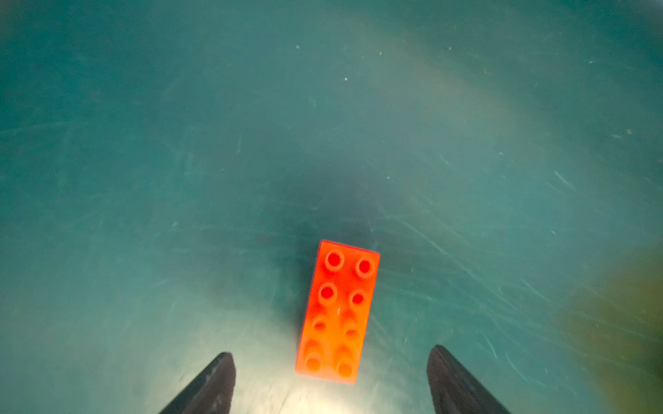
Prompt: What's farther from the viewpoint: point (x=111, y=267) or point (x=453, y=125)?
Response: Point (x=453, y=125), by depth.

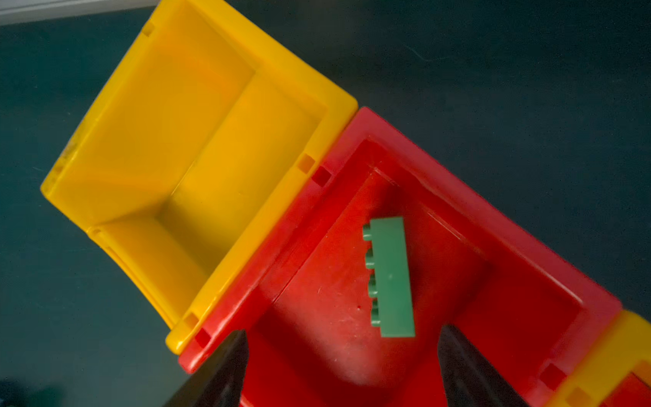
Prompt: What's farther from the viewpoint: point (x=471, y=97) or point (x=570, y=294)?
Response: Point (x=471, y=97), by depth.

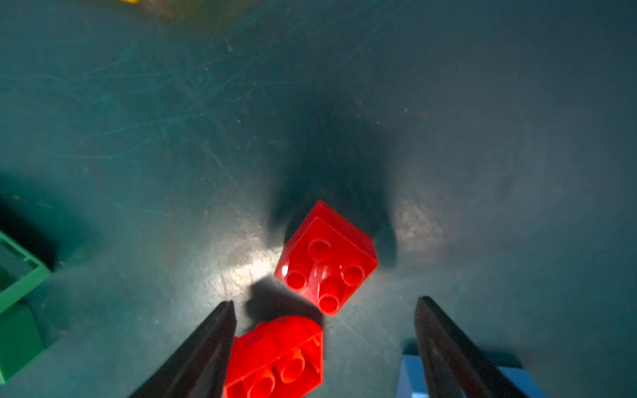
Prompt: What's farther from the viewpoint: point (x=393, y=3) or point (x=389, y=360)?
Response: Point (x=389, y=360), by depth.

